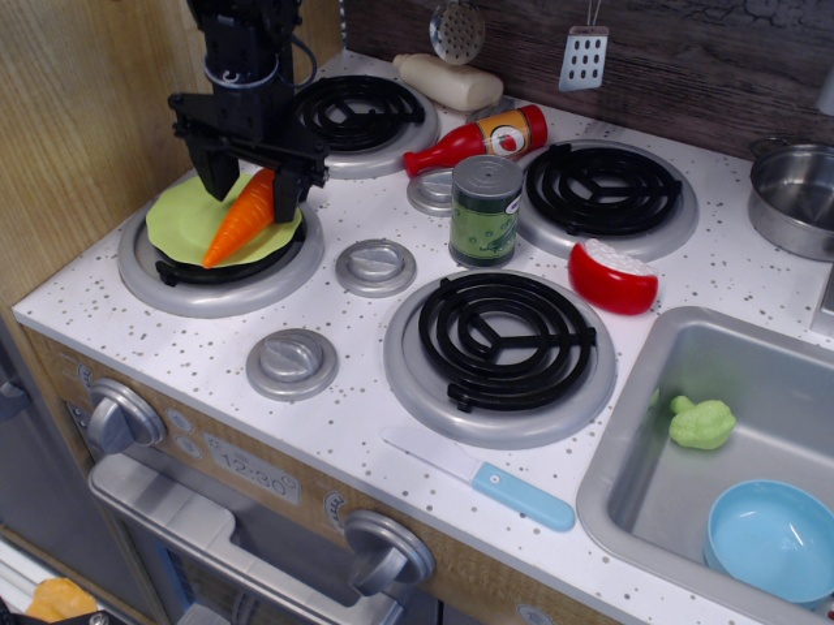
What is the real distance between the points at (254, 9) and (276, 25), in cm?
1.3
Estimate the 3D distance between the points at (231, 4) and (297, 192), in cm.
11.7
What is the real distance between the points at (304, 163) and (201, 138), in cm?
6.5
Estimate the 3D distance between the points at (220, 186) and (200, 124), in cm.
4.9
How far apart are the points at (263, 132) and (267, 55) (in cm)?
4.7
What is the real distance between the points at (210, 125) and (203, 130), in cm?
1.5
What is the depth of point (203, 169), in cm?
49.6
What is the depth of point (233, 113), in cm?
45.0
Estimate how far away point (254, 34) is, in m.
0.401
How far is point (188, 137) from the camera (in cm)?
47.9
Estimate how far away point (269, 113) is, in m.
0.456
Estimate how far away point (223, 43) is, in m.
0.410
